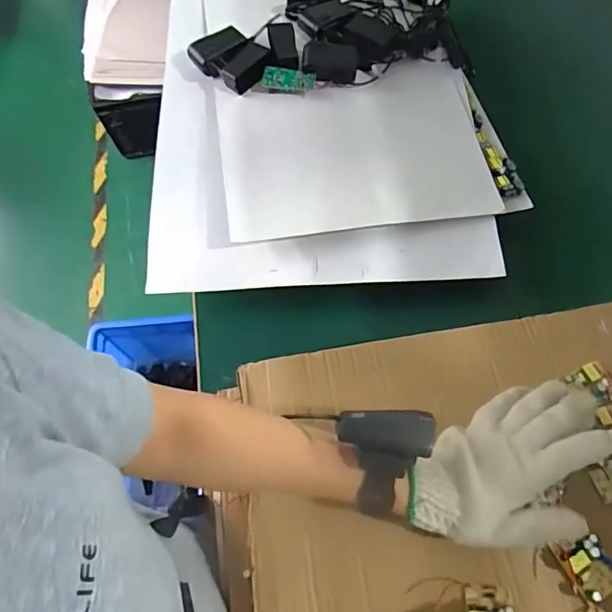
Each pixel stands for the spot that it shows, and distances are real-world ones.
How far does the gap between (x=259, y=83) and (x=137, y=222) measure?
3.219 ft

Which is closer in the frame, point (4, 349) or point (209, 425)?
point (4, 349)

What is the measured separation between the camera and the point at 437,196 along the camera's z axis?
0.593m

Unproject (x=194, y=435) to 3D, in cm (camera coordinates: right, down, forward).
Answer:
(-7.5, 8.8, 36.9)

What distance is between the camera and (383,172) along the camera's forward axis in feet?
1.980

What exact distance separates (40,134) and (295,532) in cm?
186.3

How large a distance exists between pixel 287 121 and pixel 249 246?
0.565ft

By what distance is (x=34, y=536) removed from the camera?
232 millimetres

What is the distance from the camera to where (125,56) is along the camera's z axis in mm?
1572

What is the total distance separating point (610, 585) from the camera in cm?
38.0

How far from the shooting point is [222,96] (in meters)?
0.663

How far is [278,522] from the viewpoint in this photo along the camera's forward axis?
440 mm

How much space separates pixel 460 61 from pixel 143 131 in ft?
3.595

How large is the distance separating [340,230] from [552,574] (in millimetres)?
390

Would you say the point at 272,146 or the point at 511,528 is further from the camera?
the point at 272,146

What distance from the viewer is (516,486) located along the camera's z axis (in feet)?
1.208

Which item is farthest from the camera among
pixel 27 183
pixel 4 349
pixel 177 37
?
pixel 27 183

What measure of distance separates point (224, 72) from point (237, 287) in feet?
0.925

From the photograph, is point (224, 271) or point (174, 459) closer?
point (174, 459)

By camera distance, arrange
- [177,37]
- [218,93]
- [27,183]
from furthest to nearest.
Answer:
[27,183], [177,37], [218,93]

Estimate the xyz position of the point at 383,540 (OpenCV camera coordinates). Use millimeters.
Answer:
(67, 190, 423)

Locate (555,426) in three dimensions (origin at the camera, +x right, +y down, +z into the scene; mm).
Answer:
(199, 93, 388)

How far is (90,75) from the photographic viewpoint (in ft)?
5.103
